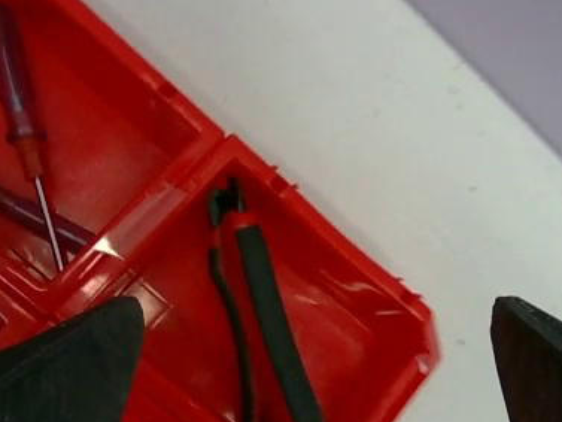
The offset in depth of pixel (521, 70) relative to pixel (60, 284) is 136 millimeters.
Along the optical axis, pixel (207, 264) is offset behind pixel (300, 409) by 60 millimeters.
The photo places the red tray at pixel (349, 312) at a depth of 357 millimeters.
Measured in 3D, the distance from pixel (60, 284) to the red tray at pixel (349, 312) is 171 millimeters.
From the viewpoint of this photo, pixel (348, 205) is 382 millimeters away.
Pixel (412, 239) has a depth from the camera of 386 millimeters.
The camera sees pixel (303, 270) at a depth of 343 millimeters.
